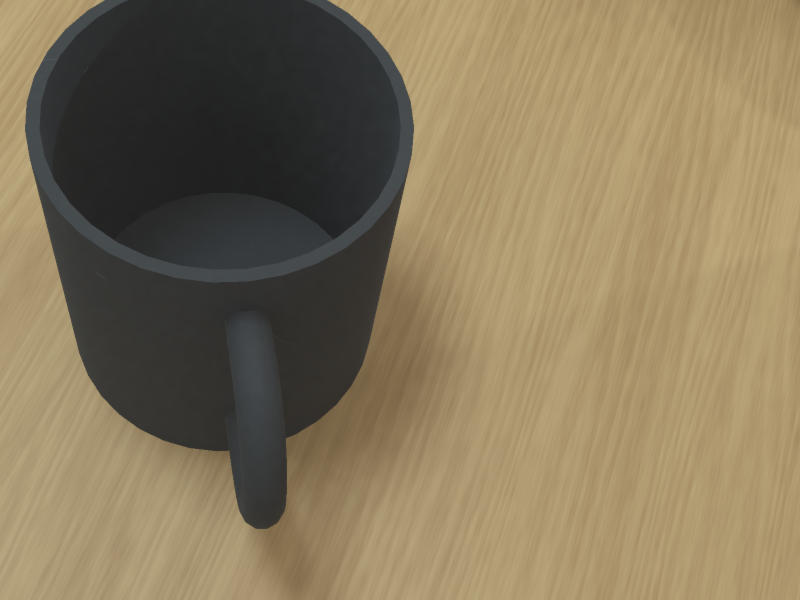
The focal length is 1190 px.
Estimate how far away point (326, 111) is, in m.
0.31
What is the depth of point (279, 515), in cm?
26.3
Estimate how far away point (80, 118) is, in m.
0.29
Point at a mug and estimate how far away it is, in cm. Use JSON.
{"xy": [221, 187], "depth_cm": 35.3}
